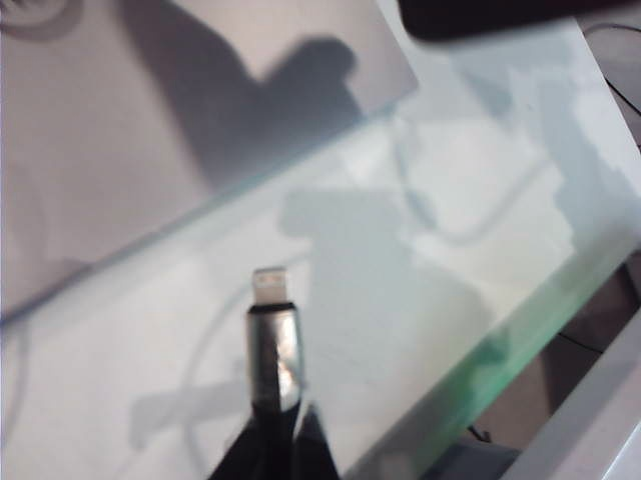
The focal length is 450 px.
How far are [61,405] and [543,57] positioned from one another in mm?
376

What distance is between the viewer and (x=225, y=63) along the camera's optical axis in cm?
21.7

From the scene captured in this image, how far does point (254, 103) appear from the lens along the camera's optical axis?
0.725ft

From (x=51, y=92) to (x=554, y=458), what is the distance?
272 mm

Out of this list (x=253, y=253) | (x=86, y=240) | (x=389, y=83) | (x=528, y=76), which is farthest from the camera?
(x=528, y=76)

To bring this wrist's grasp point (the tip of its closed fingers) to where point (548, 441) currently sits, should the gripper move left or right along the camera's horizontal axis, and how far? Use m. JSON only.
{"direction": "right", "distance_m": 0.116}

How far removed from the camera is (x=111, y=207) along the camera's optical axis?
7.42 inches

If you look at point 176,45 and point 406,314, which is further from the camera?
point 406,314

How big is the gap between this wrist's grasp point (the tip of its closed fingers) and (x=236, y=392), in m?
0.133

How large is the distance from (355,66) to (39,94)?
15.0cm

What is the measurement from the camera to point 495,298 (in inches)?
11.69

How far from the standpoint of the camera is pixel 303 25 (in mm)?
238

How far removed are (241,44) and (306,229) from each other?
9.7 cm

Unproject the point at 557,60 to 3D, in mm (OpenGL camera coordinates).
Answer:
(176, 139, -352)

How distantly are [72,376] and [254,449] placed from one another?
0.475 feet

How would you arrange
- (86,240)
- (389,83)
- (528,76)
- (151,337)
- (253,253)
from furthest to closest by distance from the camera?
(528,76)
(389,83)
(253,253)
(151,337)
(86,240)

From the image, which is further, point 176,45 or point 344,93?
point 344,93

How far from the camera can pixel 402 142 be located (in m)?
0.281

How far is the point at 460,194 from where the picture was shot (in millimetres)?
296

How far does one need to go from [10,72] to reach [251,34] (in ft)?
0.345

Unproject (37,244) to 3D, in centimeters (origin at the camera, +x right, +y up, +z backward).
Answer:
(-11.2, -0.1, -17.6)

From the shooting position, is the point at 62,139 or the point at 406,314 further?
the point at 406,314

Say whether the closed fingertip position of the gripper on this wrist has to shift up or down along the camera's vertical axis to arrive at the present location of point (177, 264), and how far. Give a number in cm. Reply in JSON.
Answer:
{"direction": "up", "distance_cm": 2.7}

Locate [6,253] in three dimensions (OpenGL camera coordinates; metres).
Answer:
(-0.121, -0.005, -0.171)

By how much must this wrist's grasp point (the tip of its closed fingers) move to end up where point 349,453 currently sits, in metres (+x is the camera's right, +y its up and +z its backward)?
(0.020, -0.074, -0.146)

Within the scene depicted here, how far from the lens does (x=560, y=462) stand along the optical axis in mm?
210

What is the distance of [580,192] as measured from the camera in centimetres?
34.4
